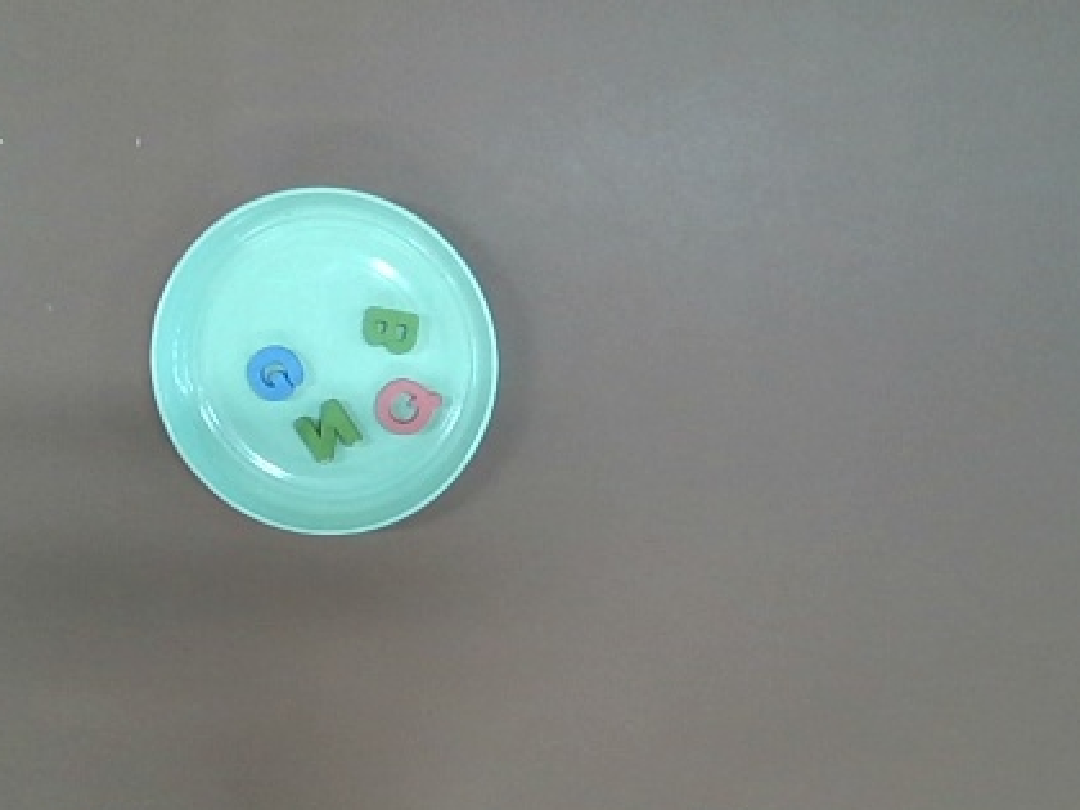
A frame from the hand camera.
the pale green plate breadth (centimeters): 20
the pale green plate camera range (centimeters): 59
